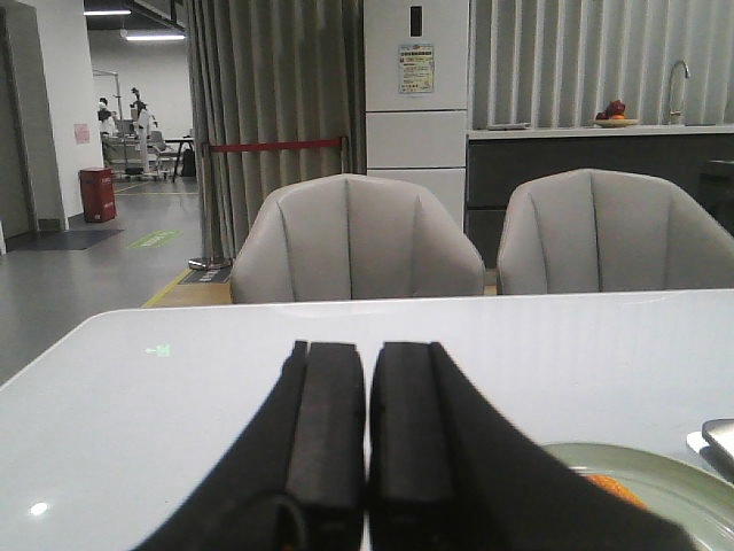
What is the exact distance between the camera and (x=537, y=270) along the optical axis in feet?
3.762

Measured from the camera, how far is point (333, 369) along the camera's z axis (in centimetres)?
10.2

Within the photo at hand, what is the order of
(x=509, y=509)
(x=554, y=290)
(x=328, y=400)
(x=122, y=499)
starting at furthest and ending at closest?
(x=554, y=290) → (x=122, y=499) → (x=328, y=400) → (x=509, y=509)

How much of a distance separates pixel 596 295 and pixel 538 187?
37.4 centimetres

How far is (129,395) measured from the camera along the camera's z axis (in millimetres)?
601

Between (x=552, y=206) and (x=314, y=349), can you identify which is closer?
(x=314, y=349)

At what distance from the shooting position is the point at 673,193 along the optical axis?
1.169 metres

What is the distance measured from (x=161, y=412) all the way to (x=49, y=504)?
14.1 centimetres

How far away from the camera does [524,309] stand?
83.7 centimetres

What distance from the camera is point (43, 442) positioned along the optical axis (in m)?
0.517

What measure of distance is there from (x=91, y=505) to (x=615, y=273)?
1065mm

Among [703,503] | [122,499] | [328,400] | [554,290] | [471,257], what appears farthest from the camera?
[554,290]

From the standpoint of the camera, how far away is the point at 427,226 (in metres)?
1.130

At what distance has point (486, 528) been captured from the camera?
6.3 cm

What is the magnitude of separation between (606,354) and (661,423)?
156mm

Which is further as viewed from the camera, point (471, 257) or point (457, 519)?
point (471, 257)

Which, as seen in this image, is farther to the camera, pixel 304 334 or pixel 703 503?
pixel 304 334

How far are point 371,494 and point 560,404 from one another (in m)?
0.528

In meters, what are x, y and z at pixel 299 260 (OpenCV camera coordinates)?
(-0.137, 0.020, 1.127)

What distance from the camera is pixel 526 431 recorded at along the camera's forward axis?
51.6 cm

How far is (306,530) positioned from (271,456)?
1.1 centimetres

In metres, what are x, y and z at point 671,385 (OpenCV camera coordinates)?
(0.320, 0.142, 0.598)

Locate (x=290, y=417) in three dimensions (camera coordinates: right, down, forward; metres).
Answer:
(-0.012, 0.025, 0.086)
